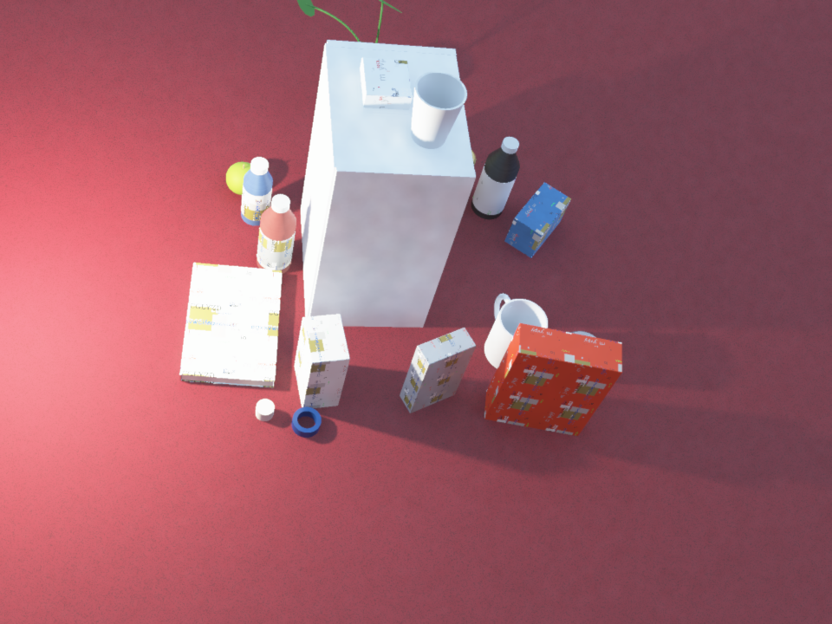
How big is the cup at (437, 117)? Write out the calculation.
Real size ≈ 11.0 cm
Edges: (435, 148), (442, 72)
Size in the image = √((442 − 435)² + (148 − 72)²) = 76 px
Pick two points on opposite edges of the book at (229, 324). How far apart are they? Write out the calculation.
Real size ≈ 15.3 cm
Edges: (186, 321), (277, 328)
Size in the image = √((277 − 186)² + (328 − 321)²) = 91 px
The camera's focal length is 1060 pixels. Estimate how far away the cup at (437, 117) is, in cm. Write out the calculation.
Depth = focal length × real size ÷ size in the image = 1060 × 11.0 ÷ 76 = 153.4 cm
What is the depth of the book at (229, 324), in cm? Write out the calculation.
Depth = focal length × real size ÷ size in the image = 1060 × 15.3 ÷ 91 = 178.2 cm
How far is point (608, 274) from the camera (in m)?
2.046
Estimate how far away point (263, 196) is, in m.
1.887
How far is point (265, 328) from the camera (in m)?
1.814
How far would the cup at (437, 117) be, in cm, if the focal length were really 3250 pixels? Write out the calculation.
Depth = focal length × real size ÷ size in the image = 3250 × 11.0 ÷ 76 = 470.4 cm
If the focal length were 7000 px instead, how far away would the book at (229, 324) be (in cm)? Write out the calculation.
Depth = focal length × real size ÷ size in the image = 7000 × 15.3 ÷ 91 = 1176.9 cm
